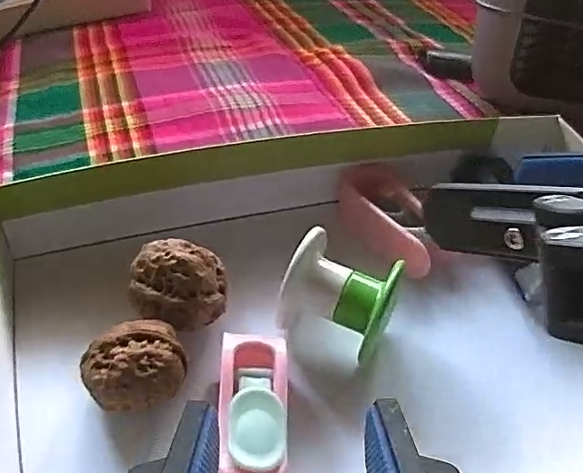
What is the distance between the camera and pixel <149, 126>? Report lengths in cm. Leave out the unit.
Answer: 25.2
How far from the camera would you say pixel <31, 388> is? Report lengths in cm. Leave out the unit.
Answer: 15.1
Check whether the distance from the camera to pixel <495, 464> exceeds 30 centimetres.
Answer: no
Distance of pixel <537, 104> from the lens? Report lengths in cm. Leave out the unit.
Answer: 28.8
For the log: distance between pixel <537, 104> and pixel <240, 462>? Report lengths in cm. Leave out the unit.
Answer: 26.0
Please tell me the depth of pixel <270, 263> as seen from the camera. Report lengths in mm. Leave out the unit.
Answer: 196
